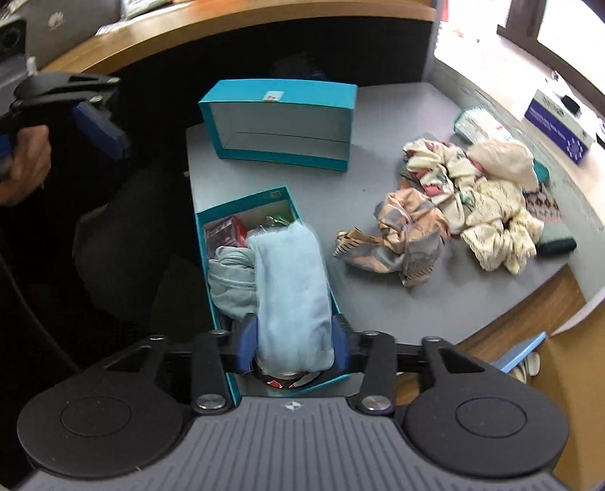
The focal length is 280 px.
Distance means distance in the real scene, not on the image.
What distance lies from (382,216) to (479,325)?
0.462 ft

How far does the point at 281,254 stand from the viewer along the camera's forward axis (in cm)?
16.3

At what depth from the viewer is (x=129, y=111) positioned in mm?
322

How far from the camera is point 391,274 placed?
0.25 meters

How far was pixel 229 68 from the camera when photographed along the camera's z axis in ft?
1.09

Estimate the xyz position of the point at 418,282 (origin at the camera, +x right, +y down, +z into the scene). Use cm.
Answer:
(10.6, 2.5, 22.4)

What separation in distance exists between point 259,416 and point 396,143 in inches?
14.53

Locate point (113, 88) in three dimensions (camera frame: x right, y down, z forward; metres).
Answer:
(-0.127, -0.115, 0.141)

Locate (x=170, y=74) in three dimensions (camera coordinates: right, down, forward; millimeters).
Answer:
(-172, -246, 305)

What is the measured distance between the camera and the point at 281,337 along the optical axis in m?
0.14

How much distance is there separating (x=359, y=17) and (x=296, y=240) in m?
0.39

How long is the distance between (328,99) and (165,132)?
276 mm

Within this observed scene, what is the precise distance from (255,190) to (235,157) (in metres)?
0.07

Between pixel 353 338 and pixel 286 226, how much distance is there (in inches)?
6.64

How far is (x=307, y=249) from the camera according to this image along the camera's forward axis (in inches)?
6.52

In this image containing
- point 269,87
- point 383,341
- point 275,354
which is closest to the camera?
point 383,341

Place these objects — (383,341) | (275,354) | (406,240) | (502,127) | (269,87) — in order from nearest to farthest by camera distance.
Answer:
1. (383,341)
2. (275,354)
3. (406,240)
4. (269,87)
5. (502,127)

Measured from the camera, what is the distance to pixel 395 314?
231 millimetres

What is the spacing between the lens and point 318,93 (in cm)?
25.4

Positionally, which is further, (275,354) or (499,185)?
(499,185)

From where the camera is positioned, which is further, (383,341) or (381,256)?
(381,256)

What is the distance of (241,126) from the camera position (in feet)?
0.96

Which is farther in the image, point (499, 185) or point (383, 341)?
point (499, 185)
